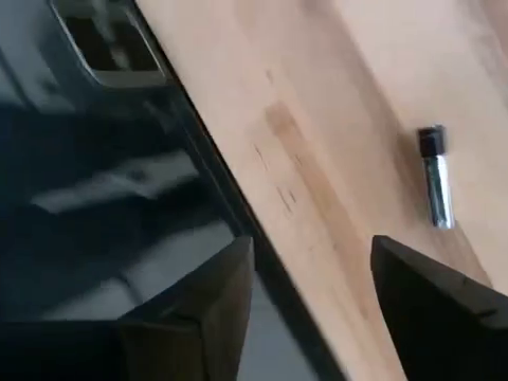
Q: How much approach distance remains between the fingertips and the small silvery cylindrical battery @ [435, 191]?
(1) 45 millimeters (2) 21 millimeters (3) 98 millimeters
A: (1) 45 millimeters
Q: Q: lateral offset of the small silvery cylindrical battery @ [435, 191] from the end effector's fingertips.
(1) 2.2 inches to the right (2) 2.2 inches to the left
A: (1) 2.2 inches to the right
